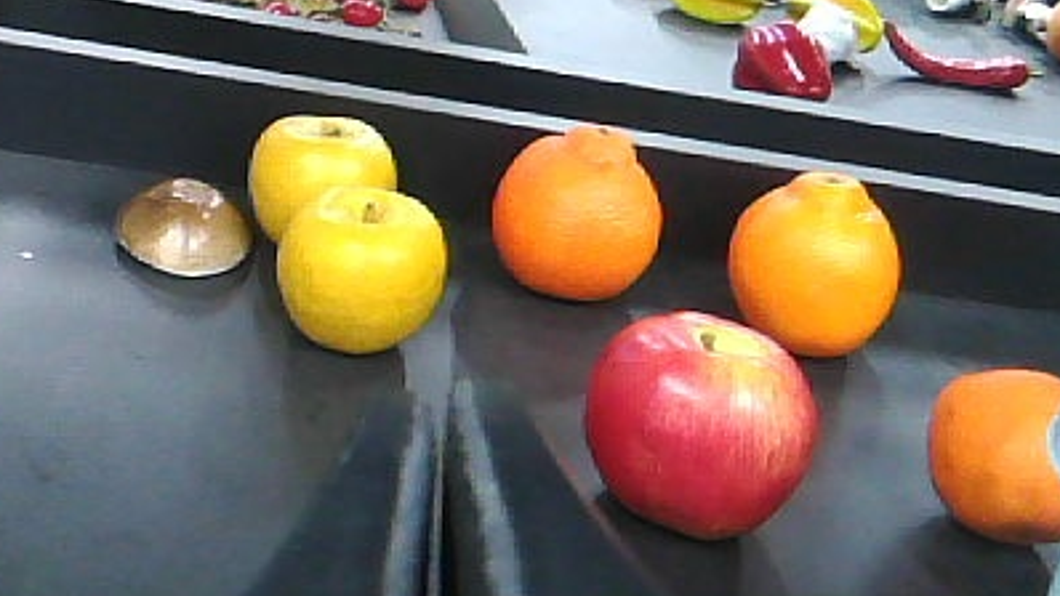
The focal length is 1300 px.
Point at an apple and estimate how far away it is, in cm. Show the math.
Pixel: (699, 408)
Opposite edges: (590, 380), (808, 467)
Size in pixels = √((808 − 590)² + (467 − 380)²) = 235 px
True size ≈ 9.5 cm
Depth = focal length × true size ÷ size in pixels = 1300 × 9.5 ÷ 235 = 52.6 cm
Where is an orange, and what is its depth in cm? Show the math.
Pixel: (818, 267)
Opposite edges: (770, 191), (860, 345)
Size in pixels = √((860 − 770)² + (345 − 191)²) = 178 px
True size ≈ 9.6 cm
Depth = focal length × true size ÷ size in pixels = 1300 × 9.6 ÷ 178 = 70.1 cm
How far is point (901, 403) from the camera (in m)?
0.705
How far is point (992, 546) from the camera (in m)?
0.594
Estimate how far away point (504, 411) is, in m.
0.112
